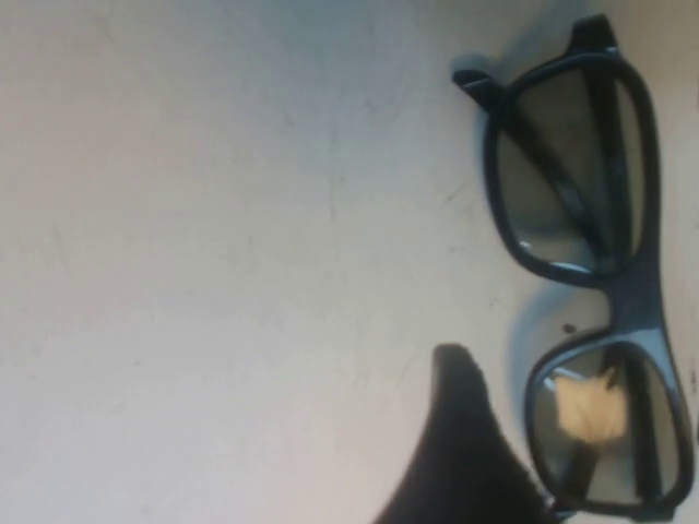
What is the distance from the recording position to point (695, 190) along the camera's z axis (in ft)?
0.679

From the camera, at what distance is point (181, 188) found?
7.85 inches

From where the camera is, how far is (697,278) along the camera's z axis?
212 millimetres
